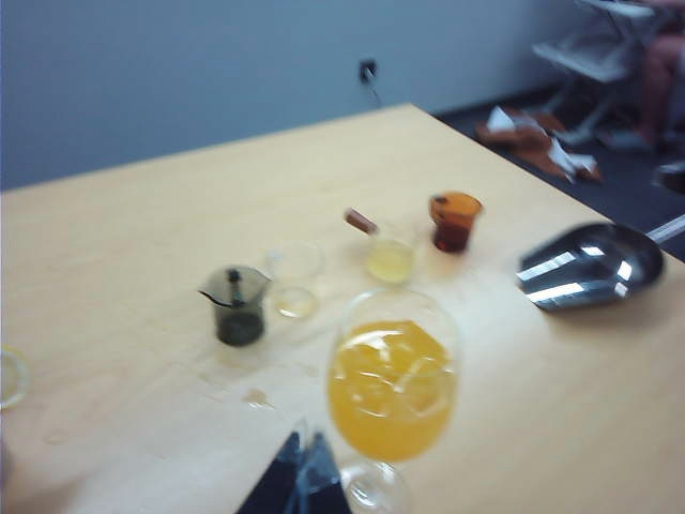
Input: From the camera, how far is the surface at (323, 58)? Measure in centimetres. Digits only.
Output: 221
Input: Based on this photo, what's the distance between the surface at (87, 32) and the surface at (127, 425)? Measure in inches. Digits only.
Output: 63
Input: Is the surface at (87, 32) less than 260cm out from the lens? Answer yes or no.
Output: Yes
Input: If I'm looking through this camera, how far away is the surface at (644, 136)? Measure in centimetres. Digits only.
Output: 291
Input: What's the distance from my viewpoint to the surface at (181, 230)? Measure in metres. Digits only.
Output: 0.64
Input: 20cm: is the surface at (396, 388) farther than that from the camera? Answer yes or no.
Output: Yes
